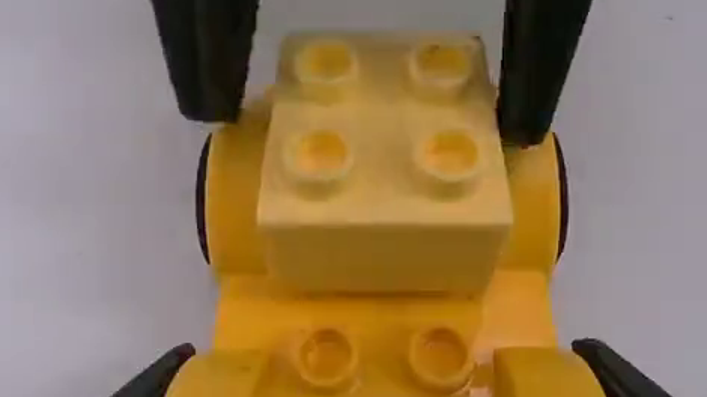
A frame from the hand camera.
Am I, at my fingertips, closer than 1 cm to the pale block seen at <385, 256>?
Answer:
no
